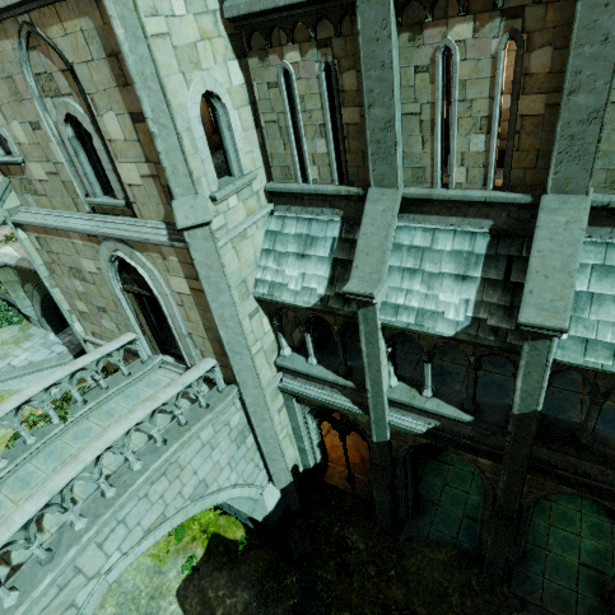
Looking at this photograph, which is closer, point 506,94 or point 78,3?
point 78,3

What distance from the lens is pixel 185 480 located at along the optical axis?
391 inches

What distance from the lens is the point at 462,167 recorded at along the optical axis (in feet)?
24.5

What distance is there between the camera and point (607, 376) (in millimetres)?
7132

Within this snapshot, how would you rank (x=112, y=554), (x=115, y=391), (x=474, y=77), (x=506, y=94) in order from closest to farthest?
(x=474, y=77)
(x=112, y=554)
(x=506, y=94)
(x=115, y=391)

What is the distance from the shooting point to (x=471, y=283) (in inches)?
308

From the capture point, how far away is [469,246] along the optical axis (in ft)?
25.9

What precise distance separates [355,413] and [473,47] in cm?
850

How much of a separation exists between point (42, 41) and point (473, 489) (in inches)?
662

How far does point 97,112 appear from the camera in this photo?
7.93 meters

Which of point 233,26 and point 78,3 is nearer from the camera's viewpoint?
point 78,3

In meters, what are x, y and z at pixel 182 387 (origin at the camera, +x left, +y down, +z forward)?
(2.83, 1.80, 9.37)

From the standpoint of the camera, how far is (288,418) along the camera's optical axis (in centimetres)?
1319

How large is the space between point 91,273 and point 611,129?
12256 millimetres

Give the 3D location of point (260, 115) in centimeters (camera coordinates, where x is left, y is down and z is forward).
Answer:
(105, -433, 900)

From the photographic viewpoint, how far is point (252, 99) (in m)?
9.10

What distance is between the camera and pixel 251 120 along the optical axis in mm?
9187

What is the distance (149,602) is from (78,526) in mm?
7342

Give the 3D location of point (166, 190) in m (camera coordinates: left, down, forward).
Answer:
(2.87, -2.40, 8.23)

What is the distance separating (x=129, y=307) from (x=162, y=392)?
3.54 metres

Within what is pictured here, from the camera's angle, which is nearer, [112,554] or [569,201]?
[569,201]

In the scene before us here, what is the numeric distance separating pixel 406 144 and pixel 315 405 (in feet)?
25.4

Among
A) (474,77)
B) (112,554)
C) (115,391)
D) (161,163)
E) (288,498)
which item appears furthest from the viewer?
(288,498)
